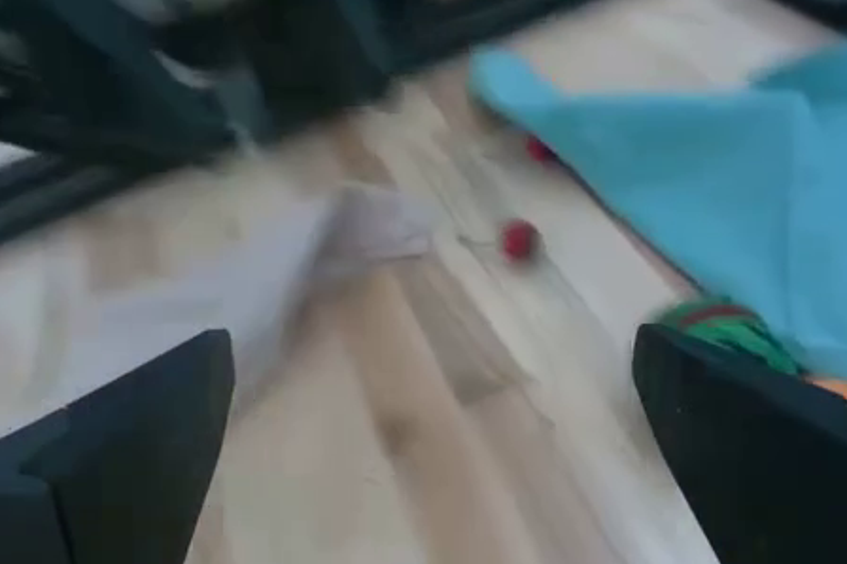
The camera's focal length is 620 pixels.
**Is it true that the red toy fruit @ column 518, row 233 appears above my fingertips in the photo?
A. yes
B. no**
A

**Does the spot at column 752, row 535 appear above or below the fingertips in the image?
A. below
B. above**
A

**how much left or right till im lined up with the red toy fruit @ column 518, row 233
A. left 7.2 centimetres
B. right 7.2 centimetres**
B

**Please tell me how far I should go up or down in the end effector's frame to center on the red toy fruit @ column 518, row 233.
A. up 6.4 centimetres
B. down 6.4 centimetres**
B

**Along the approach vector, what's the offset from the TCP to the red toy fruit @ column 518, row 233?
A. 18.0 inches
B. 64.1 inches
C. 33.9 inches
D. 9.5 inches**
D

